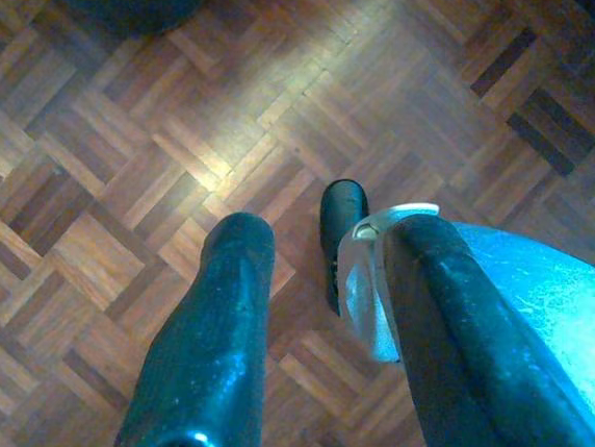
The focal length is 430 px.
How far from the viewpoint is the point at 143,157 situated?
2.108ft

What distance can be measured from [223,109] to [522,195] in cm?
47.8

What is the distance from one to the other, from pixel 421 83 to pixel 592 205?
323mm

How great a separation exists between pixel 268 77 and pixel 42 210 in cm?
41.1

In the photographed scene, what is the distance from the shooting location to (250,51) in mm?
630

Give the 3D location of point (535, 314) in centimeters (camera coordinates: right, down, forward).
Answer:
(6.1, 2.3, 10.7)

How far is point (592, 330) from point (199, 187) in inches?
23.28

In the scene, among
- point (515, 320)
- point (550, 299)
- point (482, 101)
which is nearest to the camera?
point (515, 320)

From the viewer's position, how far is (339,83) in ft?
2.066

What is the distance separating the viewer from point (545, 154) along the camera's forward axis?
0.632m

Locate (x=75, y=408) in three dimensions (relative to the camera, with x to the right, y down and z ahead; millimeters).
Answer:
(-354, 295, 668)

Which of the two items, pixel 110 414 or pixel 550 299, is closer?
pixel 550 299

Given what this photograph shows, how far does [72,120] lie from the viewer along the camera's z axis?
64.3 centimetres

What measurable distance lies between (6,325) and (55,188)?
23.3cm

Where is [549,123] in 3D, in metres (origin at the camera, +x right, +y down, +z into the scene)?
(0.386, -0.153, 0.629)

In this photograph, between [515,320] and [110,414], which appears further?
[110,414]

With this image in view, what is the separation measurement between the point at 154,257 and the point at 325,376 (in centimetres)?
32.4

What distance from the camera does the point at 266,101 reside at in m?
0.633

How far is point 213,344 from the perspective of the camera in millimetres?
58

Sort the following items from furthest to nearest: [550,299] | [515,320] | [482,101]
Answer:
[482,101]
[550,299]
[515,320]

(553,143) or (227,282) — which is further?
(553,143)

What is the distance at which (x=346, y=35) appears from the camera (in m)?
0.626

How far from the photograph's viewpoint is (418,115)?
0.630m
